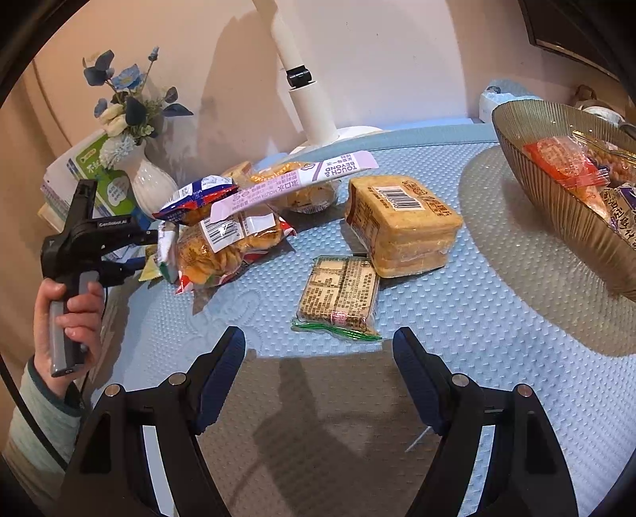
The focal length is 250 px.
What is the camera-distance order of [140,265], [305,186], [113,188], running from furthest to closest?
[113,188], [140,265], [305,186]

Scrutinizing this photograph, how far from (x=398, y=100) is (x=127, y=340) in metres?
0.53

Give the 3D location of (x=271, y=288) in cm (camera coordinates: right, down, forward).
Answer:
(-3.5, 1.9, 19.4)

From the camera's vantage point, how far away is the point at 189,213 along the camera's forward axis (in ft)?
0.72

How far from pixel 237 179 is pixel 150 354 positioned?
0.836 feet

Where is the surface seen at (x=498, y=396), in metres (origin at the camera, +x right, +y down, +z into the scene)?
(0.064, 0.046, 0.058)

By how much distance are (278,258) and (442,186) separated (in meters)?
0.17

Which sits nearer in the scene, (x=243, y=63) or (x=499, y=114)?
(x=499, y=114)

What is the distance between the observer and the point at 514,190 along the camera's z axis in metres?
0.16

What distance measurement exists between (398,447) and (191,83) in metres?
0.57

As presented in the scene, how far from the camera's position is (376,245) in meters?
0.14

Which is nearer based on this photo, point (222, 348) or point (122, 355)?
point (222, 348)

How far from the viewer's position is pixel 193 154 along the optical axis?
0.46m

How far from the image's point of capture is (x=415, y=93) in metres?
0.31

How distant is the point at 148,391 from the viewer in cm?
6.3

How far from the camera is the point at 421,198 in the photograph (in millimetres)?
146

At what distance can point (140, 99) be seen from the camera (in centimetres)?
27.8

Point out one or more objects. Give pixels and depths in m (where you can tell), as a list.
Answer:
- small green-edged cracker packet (338, 298): 0.142 m
- white lamp post (306, 100): 0.293 m
- ribbed glass bowl (557, 215)
- wrapped sponge cake block (402, 223): 0.124 m
